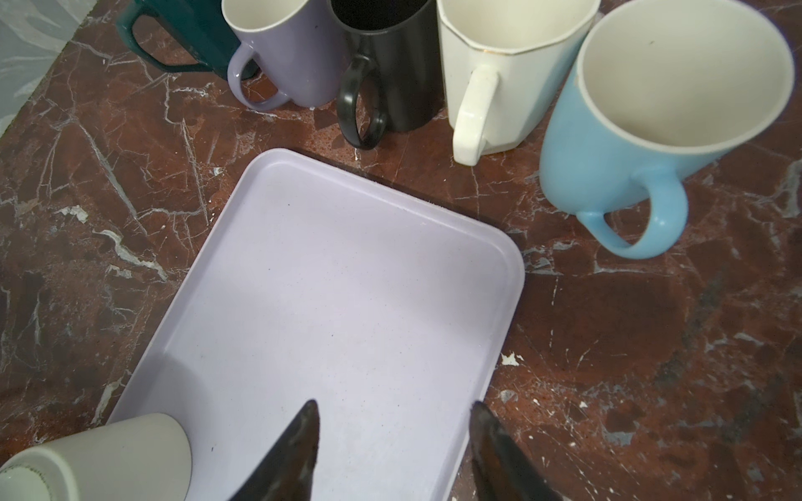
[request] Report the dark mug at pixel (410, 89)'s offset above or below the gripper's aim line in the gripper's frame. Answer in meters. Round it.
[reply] The up/down move of the end effector in its own frame that lines it up with the dark mug at pixel (410, 89) is 0.10 meters up.
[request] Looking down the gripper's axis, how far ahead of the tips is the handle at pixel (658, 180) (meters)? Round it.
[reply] 0.07 meters ahead.
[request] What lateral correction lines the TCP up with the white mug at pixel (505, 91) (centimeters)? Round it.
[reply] That's 6 centimeters to the right.
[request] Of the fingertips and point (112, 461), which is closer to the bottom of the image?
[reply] Point (112, 461) is closer to the bottom edge than the fingertips.
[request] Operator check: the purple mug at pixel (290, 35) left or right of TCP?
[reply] I'm going with left.
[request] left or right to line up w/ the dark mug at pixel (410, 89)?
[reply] Hmm, right.
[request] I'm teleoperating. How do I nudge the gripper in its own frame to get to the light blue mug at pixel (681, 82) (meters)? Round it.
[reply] Move 0.16 meters to the right, 0.10 meters up and 0.11 meters forward.
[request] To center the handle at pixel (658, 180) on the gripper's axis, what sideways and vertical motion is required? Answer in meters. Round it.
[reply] To line the gripper up with the handle at pixel (658, 180) in its own frame, it should move 0.12 meters to the right and 0.06 meters up.
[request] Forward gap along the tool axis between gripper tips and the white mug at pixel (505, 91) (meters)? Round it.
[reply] 0.12 meters or so.
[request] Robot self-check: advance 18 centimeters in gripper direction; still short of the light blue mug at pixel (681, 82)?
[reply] no
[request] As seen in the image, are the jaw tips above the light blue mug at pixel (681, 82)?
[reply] No.
